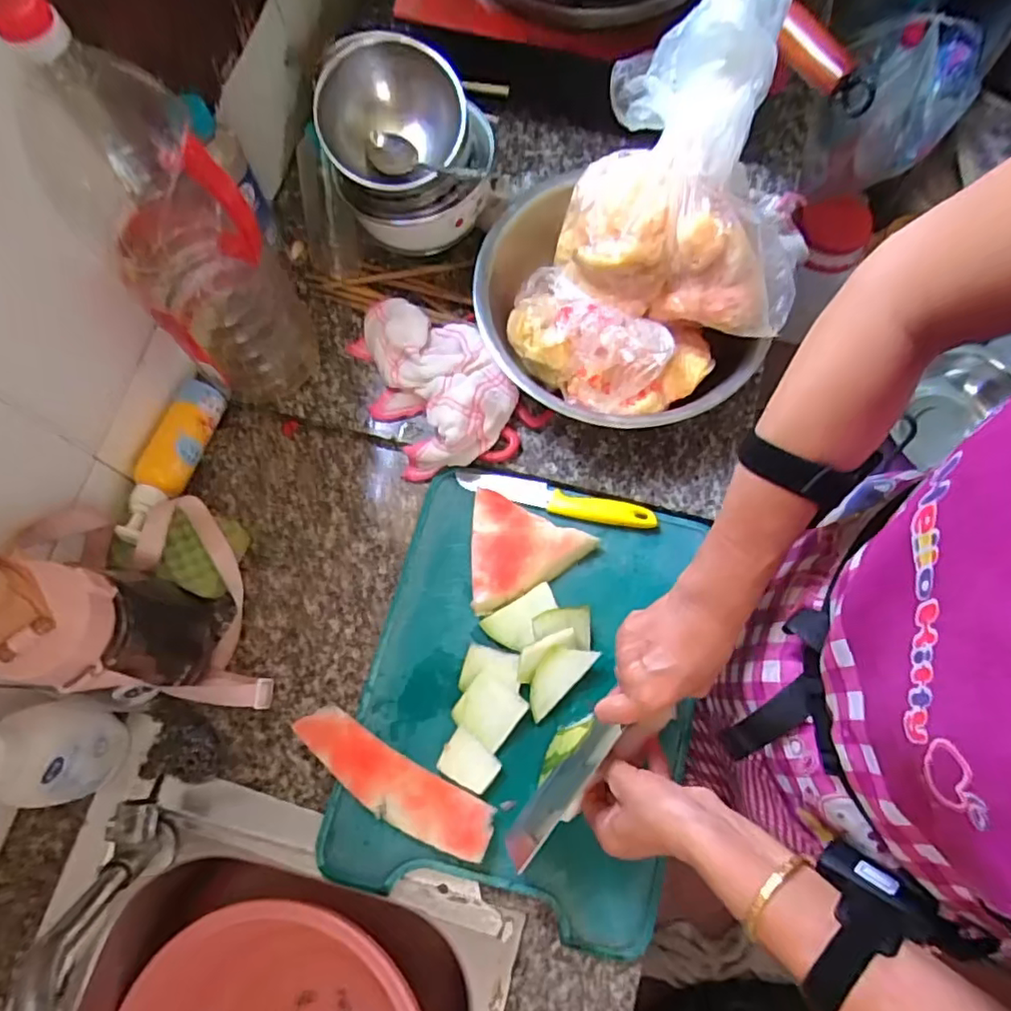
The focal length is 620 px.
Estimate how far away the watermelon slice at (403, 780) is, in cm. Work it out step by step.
Edge pixels: (293, 723), (488, 847)
Physical size ≈ 20.0 cm
Size in the image = √((488 - 293)² + (847 - 723)²) = 231 px
Depth = focal length · physical size / size in the image = 620 · 20.0 / 231 = 53.7 cm
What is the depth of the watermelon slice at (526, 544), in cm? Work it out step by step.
Edge pixels: (481, 487), (481, 616)
Physical size ≈ 12.1 cm
Size in the image = 616 - 487 = 129 px
Depth = focal length · physical size / size in the image = 620 · 12.1 / 129 = 58.2 cm
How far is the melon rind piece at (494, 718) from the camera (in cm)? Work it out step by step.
Edge pixels: (510, 684), (470, 735)
Physical size ≈ 5.8 cm
Size in the image = √((510 - 470)² + (735 - 684)²) = 65 px
Depth = focal length · physical size / size in the image = 620 · 5.8 / 65 = 55.3 cm
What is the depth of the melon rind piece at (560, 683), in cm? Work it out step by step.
Edge pixels: (597, 651), (534, 721)
Physical size ≈ 8.5 cm
Size in the image = √((597 - 534)² + (721 - 651)²) = 94 px
Depth = focal length · physical size / size in the image = 620 · 8.5 / 94 = 56.1 cm
